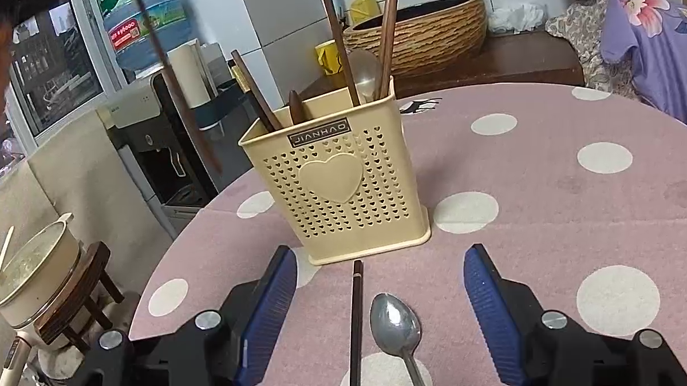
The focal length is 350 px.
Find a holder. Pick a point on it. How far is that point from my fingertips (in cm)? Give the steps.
Where the fingertips would meet: pixel (382, 258), depth ≈ 12.9 cm
Holder: pixel (339, 187), depth ≈ 31.3 cm
Ahead = object depth - fingertip depth = 31.3 - 12.9 = 18.4 cm
Right of the fingertips ≈ -3.7 cm
Down from the fingertips ≈ -1.4 cm
Straight-line distance = √(ahead² + right² + down²) = √(18.4² + (-3.7)² + (-1.4)²) = 18.8 cm
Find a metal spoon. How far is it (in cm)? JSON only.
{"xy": [407, 358], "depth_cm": 23.3}
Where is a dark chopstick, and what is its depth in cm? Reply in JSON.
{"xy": [356, 375], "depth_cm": 23.2}
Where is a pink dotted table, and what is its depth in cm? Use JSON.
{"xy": [579, 204], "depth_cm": 31.3}
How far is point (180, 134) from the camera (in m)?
0.844
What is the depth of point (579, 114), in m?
0.463
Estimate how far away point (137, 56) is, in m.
0.804
